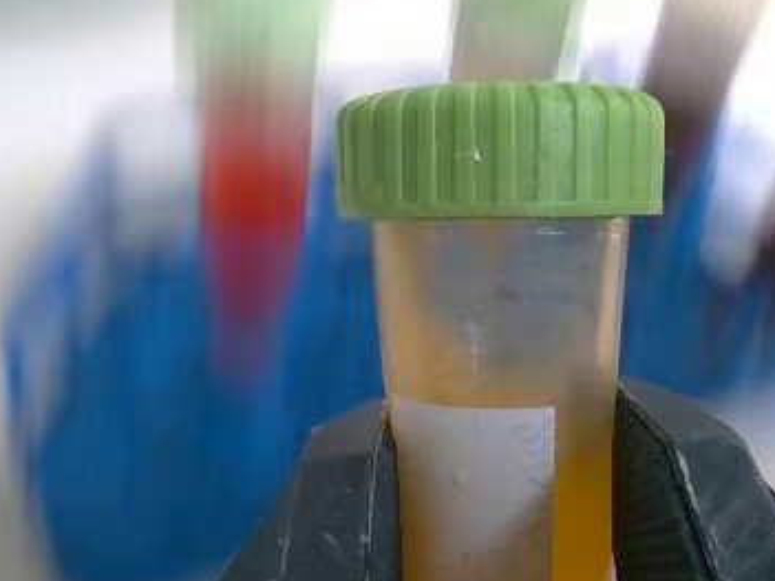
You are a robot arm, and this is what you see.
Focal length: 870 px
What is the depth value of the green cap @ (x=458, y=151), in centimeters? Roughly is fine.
8 centimeters, roughly.
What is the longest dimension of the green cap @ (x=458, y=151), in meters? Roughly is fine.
Around 0.03 meters long.
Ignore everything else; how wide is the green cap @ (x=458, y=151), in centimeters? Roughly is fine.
Probably around 1 centimeter.
